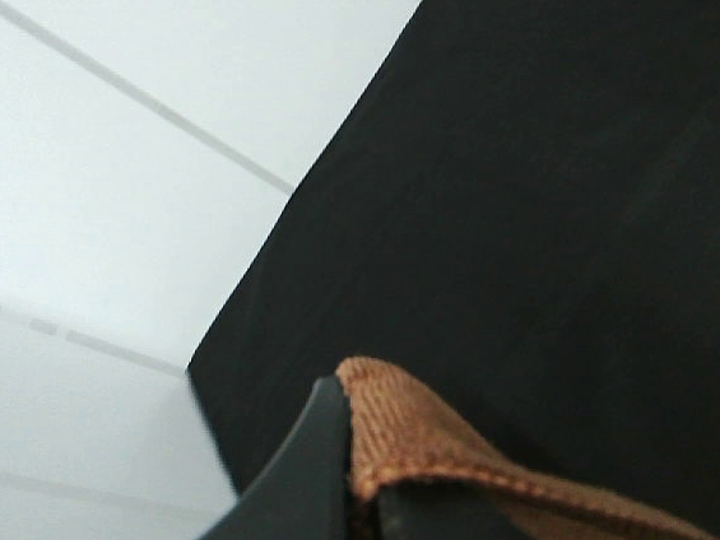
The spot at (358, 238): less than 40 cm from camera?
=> No
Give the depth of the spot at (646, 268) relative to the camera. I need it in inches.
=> 23.8
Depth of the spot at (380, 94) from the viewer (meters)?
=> 1.055
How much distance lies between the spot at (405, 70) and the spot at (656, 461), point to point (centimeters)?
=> 70.9
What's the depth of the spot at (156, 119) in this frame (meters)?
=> 0.957
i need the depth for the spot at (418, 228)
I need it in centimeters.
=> 85.9
